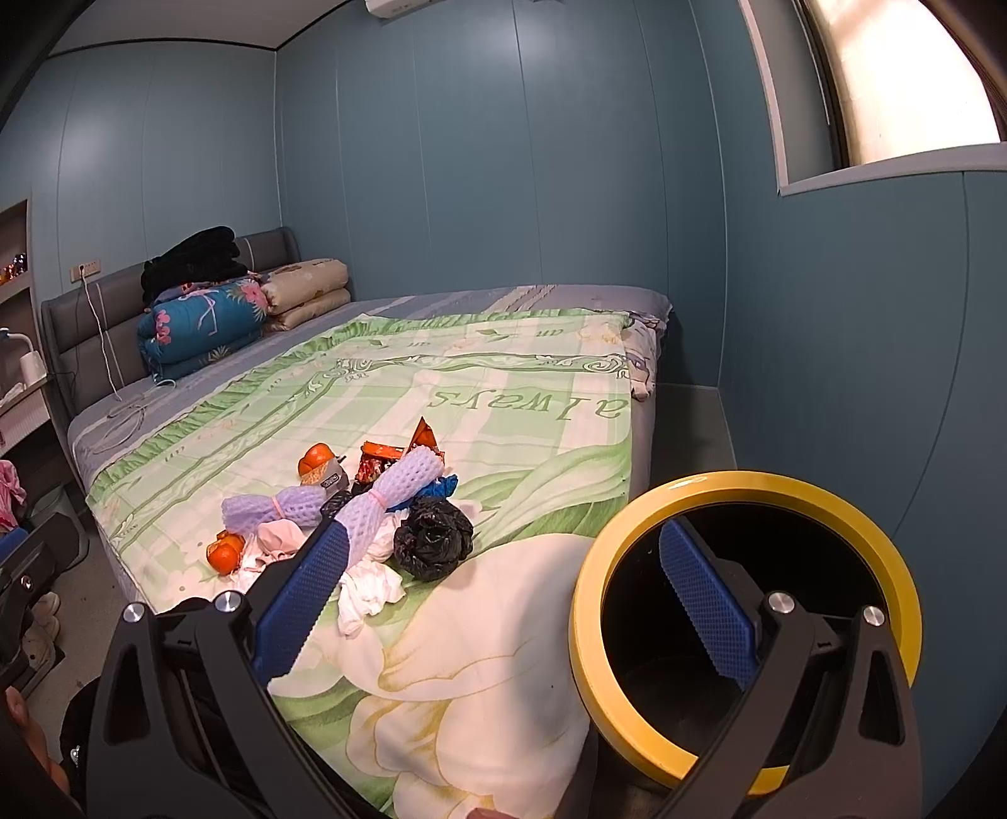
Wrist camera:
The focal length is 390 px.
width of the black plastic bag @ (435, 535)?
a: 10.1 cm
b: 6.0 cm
b
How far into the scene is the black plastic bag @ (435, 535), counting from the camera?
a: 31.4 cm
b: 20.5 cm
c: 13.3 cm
a
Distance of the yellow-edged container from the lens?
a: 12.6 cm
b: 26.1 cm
b
